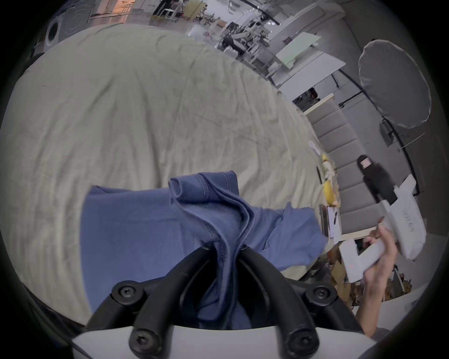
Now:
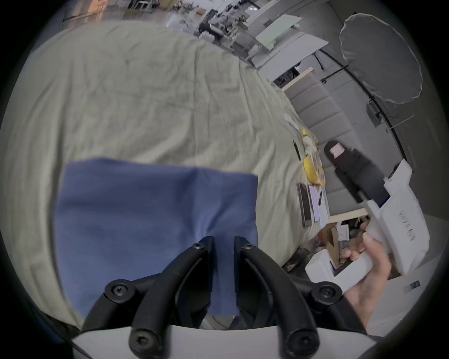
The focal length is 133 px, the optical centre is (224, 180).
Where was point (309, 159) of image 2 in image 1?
[329, 182]
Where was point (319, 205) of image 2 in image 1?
[334, 223]
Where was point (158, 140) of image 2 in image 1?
[242, 169]
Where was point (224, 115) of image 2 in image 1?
[275, 147]
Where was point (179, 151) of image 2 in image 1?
[255, 179]
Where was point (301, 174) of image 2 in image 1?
[322, 196]
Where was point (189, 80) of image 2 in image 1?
[247, 111]
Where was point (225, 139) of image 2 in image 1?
[278, 169]
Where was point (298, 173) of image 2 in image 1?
[320, 195]
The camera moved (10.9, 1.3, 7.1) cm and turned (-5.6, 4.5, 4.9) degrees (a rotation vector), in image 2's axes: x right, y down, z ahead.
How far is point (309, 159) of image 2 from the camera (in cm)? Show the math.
In image 1: (329, 182)
Lens distortion: too large to triangulate
Depth ≈ 52.0 cm
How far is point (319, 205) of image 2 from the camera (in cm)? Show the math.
In image 1: (334, 223)
Lens distortion: too large to triangulate
Depth ≈ 53.2 cm
